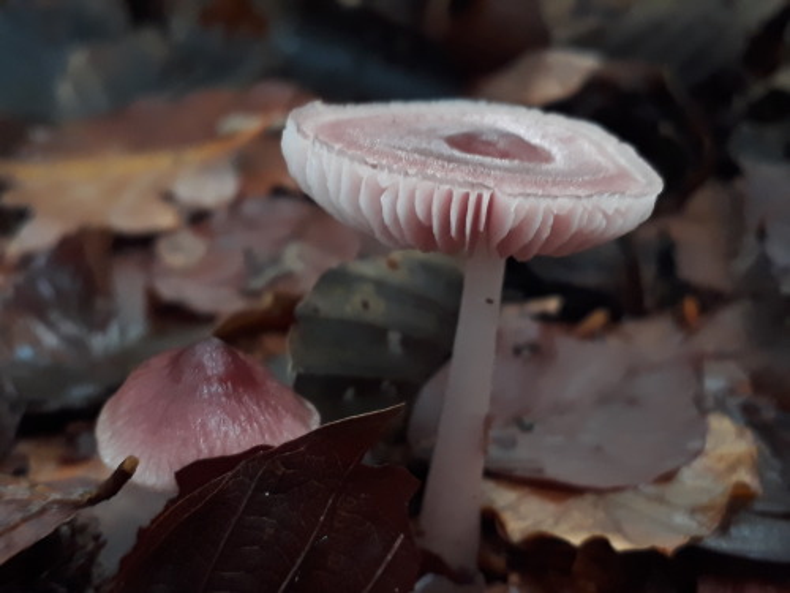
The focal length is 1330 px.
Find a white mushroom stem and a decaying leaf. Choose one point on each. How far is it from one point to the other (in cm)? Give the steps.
White mushroom stem: at (465, 419), depth ≈ 16.4 cm
Decaying leaf: at (583, 404), depth ≈ 18.4 cm
Offset across the image ≈ 1.7 cm
Depth offset = 18.4 - 16.4 = 2.0 cm
Distance = √(offset across the image² + depth offset²) = √(1.7² + 2.0²) = 2.6 cm
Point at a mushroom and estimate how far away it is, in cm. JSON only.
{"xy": [476, 220], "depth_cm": 14.4}
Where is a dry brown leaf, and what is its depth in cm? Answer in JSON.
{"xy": [639, 505], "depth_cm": 16.1}
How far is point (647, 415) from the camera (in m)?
0.178
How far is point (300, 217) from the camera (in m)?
0.243
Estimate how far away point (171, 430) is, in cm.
15.3
